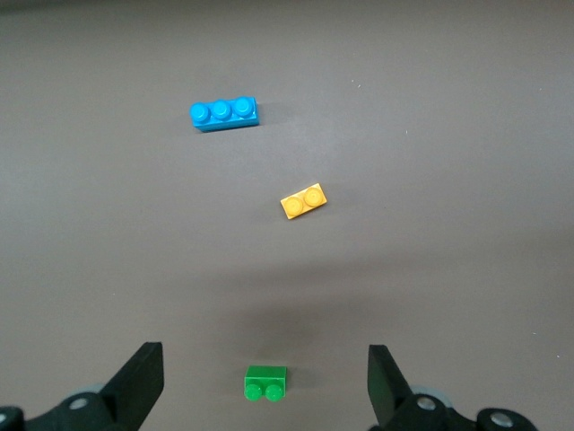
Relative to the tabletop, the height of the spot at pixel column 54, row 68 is 0.000 m.
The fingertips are 0.387 m off the tabletop.
